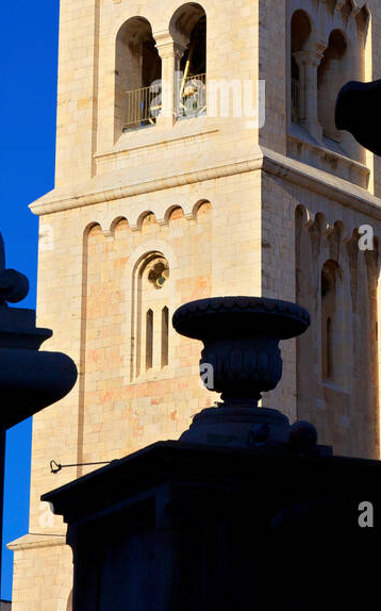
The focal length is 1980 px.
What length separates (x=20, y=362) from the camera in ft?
28.2

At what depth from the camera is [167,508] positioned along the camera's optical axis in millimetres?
9891

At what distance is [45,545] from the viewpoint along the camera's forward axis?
145 feet

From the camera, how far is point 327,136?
4768 centimetres

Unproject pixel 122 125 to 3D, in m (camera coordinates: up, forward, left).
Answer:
(4.39, 48.16, 1.65)

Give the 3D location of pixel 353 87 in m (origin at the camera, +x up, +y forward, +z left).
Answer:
(0.89, 8.11, -0.67)

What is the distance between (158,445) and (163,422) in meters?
34.2

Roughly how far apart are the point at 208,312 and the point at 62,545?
3282cm

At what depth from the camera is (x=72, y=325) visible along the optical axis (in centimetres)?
4658

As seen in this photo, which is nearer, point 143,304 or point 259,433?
point 259,433

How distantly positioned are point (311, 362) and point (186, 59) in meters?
8.19

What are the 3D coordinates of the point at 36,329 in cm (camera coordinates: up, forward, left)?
(-11, 896, 69)

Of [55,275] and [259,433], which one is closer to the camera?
[259,433]

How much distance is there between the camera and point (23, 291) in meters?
8.78

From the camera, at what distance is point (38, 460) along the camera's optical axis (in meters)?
45.6

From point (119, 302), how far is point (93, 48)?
22.5ft

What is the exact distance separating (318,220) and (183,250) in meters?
3.28

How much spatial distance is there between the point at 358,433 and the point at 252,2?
1033cm

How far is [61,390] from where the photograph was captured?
8796mm

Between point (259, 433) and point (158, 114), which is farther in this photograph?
point (158, 114)

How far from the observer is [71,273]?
154 ft
